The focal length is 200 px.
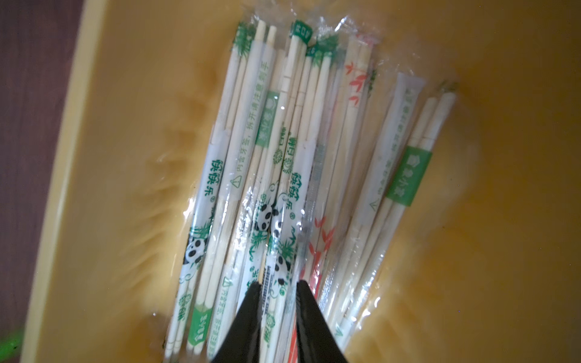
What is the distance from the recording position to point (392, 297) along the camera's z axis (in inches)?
4.69

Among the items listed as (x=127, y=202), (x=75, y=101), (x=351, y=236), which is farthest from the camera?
(x=351, y=236)

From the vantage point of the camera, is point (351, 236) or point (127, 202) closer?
point (127, 202)

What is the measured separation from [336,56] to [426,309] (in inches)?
4.93

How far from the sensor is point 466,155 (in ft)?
0.326

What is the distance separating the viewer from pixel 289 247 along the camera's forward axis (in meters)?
0.108

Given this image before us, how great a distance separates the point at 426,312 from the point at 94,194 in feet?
0.501

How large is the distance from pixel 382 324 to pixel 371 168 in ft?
0.286

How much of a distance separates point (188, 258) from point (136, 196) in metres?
0.043

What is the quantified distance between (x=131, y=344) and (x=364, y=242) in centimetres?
15.0

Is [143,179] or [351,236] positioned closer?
[143,179]

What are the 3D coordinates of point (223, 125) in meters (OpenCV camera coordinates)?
(-0.030, -0.025, 0.101)

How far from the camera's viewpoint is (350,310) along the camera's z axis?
12.2 cm

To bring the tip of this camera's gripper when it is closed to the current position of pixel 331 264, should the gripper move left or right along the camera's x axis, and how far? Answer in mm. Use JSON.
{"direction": "right", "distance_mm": 27}

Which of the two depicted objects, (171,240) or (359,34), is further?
(171,240)

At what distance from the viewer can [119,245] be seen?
0.306ft

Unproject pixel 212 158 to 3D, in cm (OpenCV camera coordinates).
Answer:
(-3.6, -1.0, 10.3)

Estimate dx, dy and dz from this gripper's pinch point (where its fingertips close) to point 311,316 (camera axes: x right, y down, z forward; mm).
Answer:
(9, -5, -22)

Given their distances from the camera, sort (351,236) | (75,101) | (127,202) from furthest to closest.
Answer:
1. (351,236)
2. (127,202)
3. (75,101)

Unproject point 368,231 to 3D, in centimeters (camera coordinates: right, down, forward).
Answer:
(4.6, 2.6, 11.1)

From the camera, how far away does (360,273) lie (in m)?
0.116

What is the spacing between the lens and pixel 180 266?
0.425ft

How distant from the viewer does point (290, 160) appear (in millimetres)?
105

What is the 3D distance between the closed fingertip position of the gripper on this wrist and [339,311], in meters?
0.047

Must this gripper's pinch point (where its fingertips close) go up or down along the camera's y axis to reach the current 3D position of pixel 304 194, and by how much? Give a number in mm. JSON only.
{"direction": "up", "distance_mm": 44}

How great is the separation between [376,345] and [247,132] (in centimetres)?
13.5

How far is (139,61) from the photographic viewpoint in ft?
0.217
